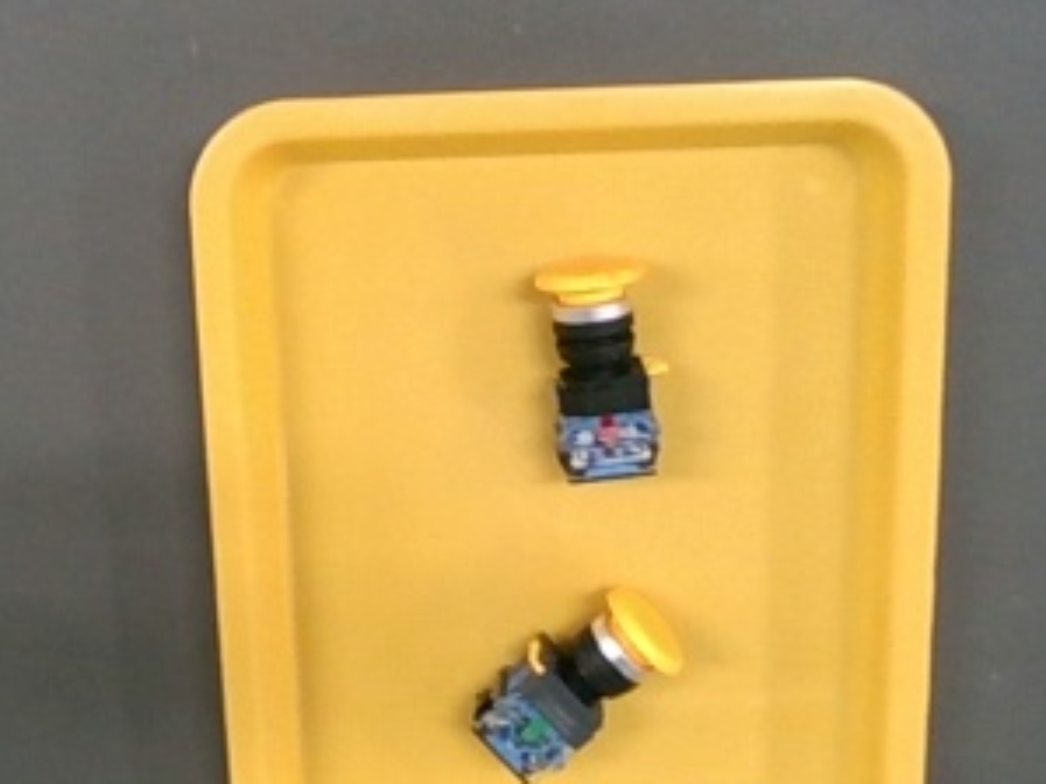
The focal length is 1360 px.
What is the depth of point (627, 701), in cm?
53.8
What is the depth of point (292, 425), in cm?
52.9
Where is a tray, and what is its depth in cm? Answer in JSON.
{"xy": [404, 530], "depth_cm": 53.3}
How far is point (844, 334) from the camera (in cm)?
49.9
